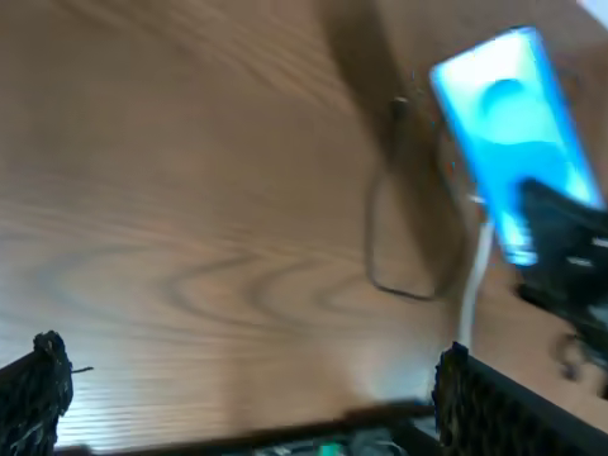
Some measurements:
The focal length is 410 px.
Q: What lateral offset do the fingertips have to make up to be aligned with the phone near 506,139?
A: 0.172 meters to the right.
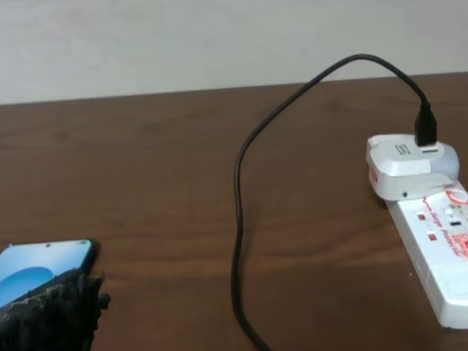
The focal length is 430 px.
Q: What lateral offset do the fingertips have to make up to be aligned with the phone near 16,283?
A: 0.206 meters to the left.
